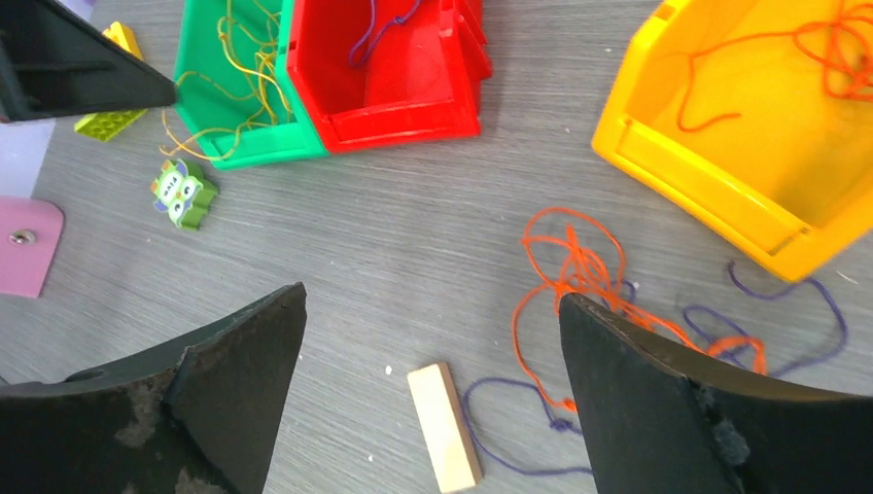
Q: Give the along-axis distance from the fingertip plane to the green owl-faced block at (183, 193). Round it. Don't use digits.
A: Twenty-two centimetres
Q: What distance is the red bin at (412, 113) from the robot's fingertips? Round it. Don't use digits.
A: Eighteen centimetres
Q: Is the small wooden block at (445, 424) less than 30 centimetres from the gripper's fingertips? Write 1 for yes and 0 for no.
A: 1
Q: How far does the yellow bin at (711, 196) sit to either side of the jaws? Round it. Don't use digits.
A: Right: fourteen centimetres
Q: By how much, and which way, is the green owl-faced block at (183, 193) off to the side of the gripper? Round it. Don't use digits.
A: Left: twenty-four centimetres
